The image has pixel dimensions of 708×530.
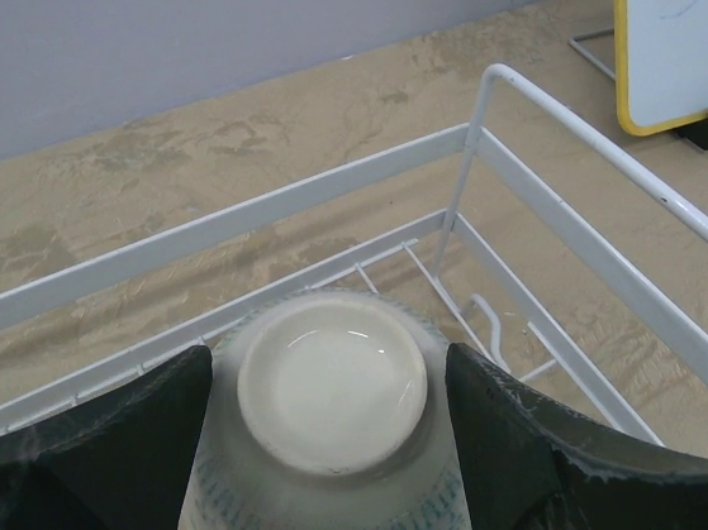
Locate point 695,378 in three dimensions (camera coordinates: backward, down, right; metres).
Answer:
(-0.253, 0.060, 0.178)

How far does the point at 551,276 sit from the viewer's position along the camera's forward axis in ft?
0.953

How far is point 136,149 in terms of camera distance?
349 mm

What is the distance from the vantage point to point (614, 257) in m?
0.161

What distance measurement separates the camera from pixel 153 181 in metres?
0.331

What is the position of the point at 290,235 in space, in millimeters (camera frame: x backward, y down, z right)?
(-305, -18, -39)

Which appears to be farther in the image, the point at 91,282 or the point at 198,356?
the point at 91,282

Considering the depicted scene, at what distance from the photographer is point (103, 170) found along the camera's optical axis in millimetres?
337

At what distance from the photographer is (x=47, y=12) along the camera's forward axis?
301 millimetres

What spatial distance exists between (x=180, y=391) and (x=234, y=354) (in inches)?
0.98

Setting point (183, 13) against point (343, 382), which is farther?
point (183, 13)

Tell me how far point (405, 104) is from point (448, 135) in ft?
0.664

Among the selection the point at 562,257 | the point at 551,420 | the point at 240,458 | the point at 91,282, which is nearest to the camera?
the point at 551,420

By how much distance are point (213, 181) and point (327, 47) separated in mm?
165

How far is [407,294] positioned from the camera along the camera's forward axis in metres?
0.280

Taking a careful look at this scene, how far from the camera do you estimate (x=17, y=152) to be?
34.5cm

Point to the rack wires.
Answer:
(324,194)

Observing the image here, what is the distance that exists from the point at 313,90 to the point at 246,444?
32.6 cm
